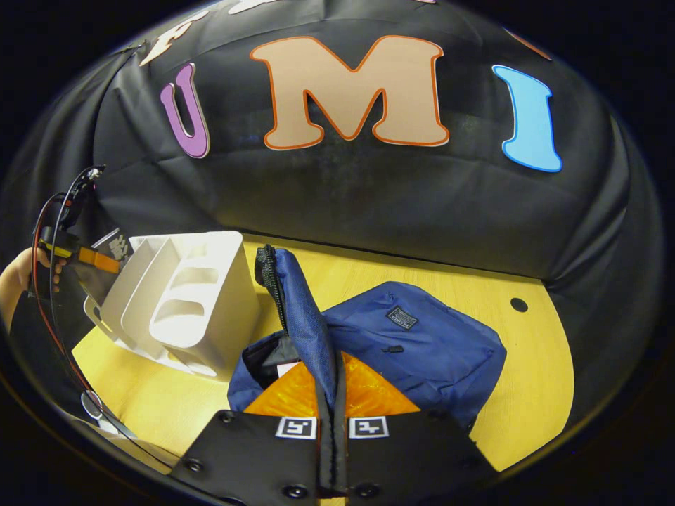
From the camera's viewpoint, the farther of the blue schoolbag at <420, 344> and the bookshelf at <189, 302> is the blue schoolbag.
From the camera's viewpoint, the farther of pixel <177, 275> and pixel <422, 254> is pixel <422, 254>.
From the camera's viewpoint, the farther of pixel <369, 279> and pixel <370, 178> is pixel <369, 279>.
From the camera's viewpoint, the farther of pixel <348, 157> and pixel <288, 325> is pixel <348, 157>.
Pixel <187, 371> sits 263 mm from the camera.
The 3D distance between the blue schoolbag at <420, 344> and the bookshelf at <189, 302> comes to 359 mm.
